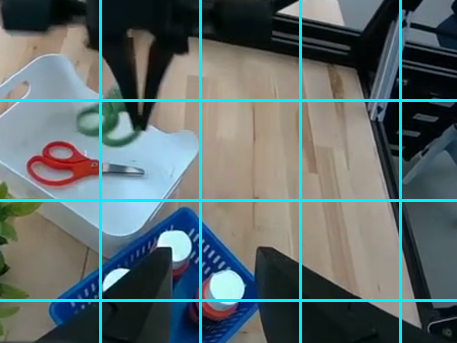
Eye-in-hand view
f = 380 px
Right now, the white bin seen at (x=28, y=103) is 0.359 metres from the gripper tips.
